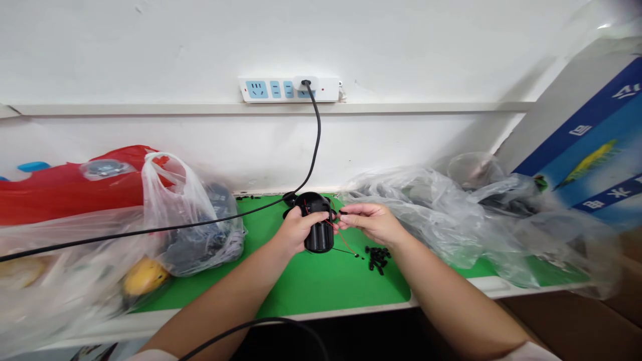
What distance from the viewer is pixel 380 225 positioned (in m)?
0.264

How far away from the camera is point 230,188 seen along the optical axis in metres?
0.533

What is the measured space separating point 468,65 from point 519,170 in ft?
1.188

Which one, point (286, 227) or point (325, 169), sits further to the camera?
point (325, 169)

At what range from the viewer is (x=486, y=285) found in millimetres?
303

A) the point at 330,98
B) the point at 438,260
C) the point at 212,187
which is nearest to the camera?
the point at 438,260

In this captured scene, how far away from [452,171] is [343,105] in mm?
413

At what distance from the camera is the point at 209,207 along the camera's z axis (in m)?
0.289

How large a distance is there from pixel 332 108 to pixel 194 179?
1.071 feet

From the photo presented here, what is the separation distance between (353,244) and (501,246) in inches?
12.22

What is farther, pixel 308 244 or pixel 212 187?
pixel 212 187

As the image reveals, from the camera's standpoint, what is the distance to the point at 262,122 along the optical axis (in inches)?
14.30

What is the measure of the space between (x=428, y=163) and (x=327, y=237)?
450 mm

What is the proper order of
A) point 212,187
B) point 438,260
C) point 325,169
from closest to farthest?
point 438,260, point 212,187, point 325,169

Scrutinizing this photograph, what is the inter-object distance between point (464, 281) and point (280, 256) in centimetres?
29.5

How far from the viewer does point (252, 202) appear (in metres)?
0.508

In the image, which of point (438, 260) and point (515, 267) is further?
point (515, 267)

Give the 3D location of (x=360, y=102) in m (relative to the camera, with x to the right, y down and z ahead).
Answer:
(0.079, -0.228, 0.347)

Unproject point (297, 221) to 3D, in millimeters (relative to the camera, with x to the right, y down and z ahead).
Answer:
(-47, 92, 272)

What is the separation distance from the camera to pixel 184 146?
394 millimetres

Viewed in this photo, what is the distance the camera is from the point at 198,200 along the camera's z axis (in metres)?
0.282

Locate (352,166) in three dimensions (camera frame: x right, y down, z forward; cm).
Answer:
(8.7, -5.9, 49.5)

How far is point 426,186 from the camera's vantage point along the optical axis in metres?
0.471
